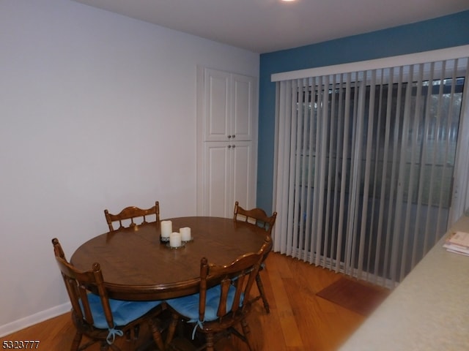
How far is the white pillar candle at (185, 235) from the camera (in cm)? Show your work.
Edge pixels: (185, 226), (185, 242)
Real span ≈ 10.3 cm
Span in the image = 242 - 226 = 16 px
Focal length ≈ 320 px
Depth = focal length × real span / span in the image = 320 × 10.3 / 16 = 206.0 cm
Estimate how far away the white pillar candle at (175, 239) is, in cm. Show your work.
Edge pixels: (175, 231), (175, 248)
Real span ≈ 10.2 cm
Span in the image = 248 - 231 = 17 px
Depth = focal length × real span / span in the image = 320 × 10.2 / 17 = 192.0 cm
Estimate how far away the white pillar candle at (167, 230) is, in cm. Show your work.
Edge pixels: (166, 220), (166, 238)
Real span ≈ 12.0 cm
Span in the image = 238 - 220 = 18 px
Depth = focal length × real span / span in the image = 320 × 12.0 / 18 = 213.3 cm
